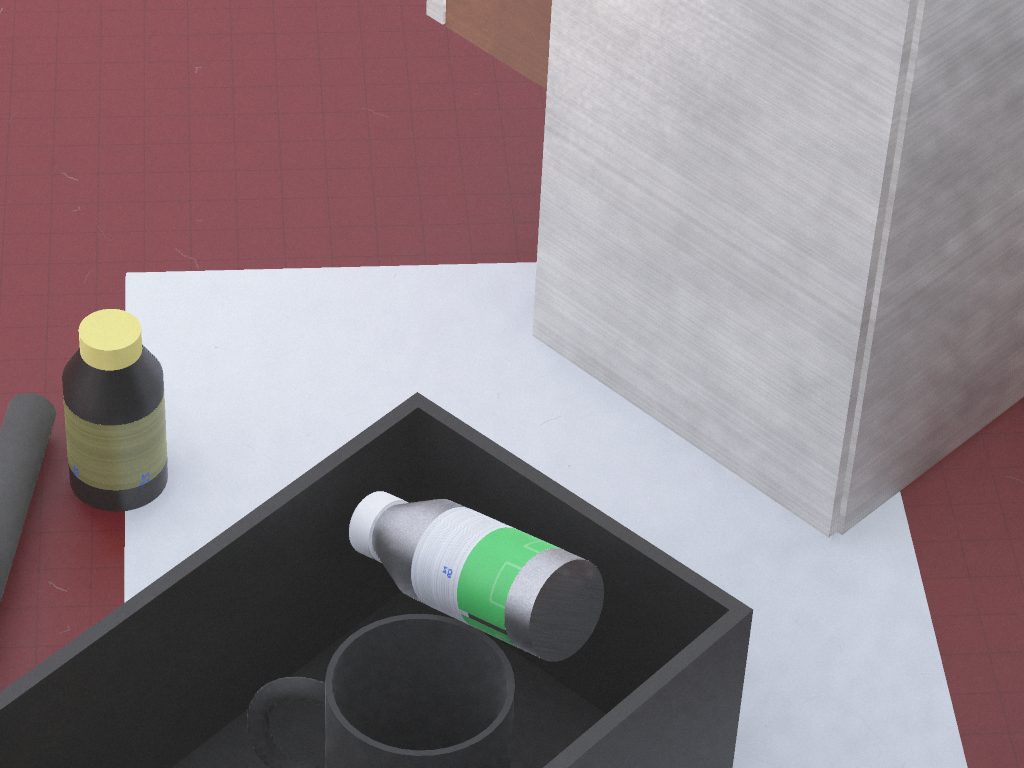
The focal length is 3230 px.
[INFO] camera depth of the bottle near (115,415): 5.1 feet
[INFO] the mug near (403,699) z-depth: 4.8 feet
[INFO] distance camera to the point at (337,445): 5.4 feet
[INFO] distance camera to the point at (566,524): 4.8 feet
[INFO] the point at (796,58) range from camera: 4.8 feet
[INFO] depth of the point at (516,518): 4.9 feet
